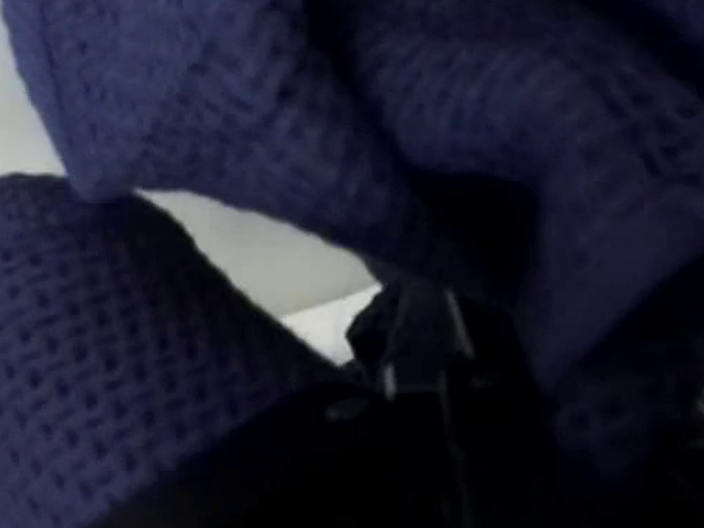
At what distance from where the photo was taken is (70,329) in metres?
0.130

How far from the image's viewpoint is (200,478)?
10.7 cm

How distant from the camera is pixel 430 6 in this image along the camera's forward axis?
0.123 metres

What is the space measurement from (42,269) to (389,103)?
0.051m

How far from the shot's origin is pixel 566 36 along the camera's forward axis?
11.6 cm

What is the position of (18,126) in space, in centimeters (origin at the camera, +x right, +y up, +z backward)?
(-8.8, 3.7, -26.5)

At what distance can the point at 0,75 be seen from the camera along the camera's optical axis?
0.261 metres

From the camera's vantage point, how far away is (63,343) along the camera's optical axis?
0.425 feet

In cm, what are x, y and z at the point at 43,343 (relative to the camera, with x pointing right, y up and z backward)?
(-4.0, -1.0, -13.0)

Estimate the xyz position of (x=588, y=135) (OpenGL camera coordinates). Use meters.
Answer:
(0.026, 0.014, -0.111)

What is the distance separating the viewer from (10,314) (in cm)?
13.2

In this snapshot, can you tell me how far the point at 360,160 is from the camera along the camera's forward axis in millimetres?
123

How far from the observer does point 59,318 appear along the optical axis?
13.1 centimetres
